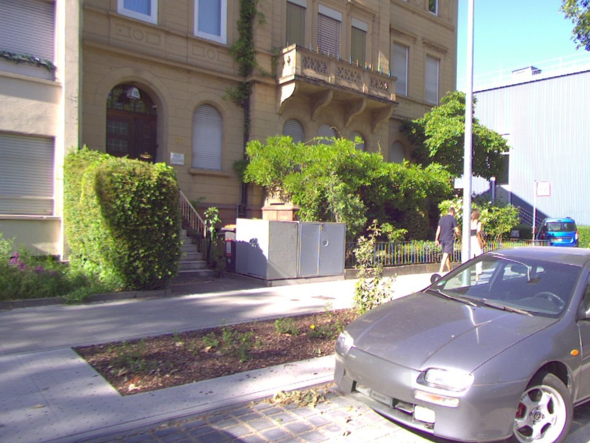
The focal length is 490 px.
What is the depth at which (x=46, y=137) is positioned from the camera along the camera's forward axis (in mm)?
11121

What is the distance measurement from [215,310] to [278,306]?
97 centimetres

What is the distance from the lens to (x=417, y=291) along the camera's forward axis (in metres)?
4.52

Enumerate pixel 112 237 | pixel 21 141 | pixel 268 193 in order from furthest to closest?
1. pixel 268 193
2. pixel 21 141
3. pixel 112 237

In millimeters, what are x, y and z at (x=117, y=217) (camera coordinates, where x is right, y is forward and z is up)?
(-2829, 8147, 50)

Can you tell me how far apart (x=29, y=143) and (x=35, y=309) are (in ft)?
16.2

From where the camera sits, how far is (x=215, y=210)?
13739 millimetres

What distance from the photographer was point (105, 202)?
8145 millimetres

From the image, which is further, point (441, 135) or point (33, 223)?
point (441, 135)

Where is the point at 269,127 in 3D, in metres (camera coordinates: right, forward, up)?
(-0.75, 14.83, 2.68)

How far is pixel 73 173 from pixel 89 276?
233 cm

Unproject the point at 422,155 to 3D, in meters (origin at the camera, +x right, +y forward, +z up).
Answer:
(5.20, 19.62, 2.58)

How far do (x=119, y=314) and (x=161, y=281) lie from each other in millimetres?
1649

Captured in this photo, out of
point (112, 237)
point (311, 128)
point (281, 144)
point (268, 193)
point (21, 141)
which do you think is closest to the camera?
point (112, 237)

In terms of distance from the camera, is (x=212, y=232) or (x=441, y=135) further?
(x=441, y=135)

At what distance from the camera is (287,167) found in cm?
1303

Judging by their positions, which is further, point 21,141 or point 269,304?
point 21,141

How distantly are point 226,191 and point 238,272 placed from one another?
3.98 m

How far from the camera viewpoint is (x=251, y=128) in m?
14.7

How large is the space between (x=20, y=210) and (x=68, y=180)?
5.30 feet

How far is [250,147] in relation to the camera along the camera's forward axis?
44.7ft

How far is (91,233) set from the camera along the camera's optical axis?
8.91m

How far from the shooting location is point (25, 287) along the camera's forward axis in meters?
7.76
